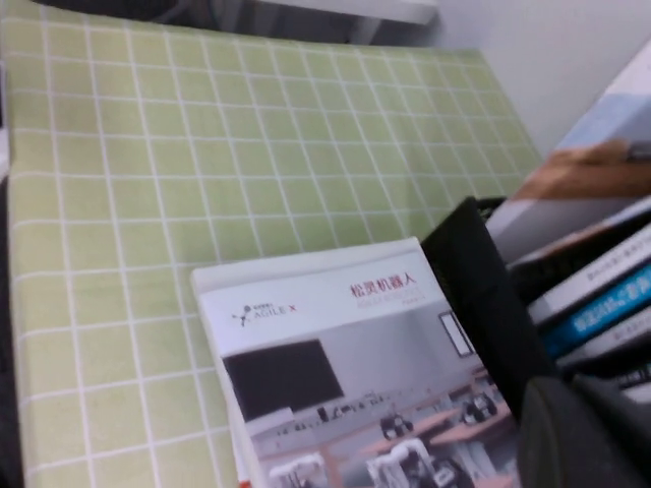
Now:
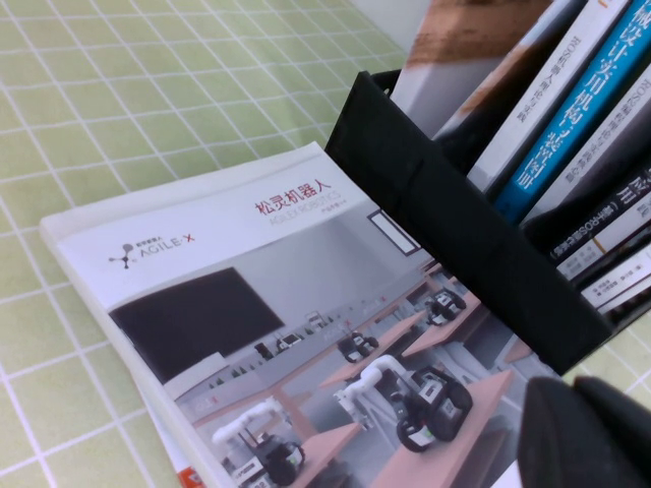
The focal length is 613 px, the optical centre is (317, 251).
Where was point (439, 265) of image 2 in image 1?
[486, 372]
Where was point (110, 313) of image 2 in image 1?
[223, 359]
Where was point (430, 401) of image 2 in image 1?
[440, 485]
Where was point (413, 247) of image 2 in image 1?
[468, 351]
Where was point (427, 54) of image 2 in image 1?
[533, 193]
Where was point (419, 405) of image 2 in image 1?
[430, 486]
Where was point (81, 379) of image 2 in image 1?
[193, 392]
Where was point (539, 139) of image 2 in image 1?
[600, 298]
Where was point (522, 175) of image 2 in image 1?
[579, 318]
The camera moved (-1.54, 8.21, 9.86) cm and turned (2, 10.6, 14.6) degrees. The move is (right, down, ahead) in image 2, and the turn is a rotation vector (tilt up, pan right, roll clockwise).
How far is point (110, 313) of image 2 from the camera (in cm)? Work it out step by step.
Same point in image 1: (223, 359)
Lens distortion: small
With the camera's turn undone = (223, 359) rotated by (-2, -10.6, -14.6) degrees = (138, 422)
Disparity in y = 422 - 313 = 109 px
Pixels from centre = 422 - 251 = 171 px
Depth = (focal length * move down - pixels from centre * move ahead) / disparity = (613 * 8.21 - 171 * 9.86) / 109 = (5032.73 - 1686.06) / 109 = 3346.67 / 109 = 30.7 cm
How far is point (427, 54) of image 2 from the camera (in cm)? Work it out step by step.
Same point in image 1: (533, 193)
Lens distortion: small
With the camera's turn undone = (533, 193) rotated by (-2, -10.6, -14.6) degrees = (395, 180)
Disparity in y = 180 - 54 = 126 px
Pixels from centre = 180 - 251 = -71 px
Depth = (focal length * move down - pixels from centre * move ahead) / disparity = (613 * 8.21 - (-71) * 9.86) / 126 = (5032.73 - (-700.06)) / 126 = 5732.79 / 126 = 45.5 cm
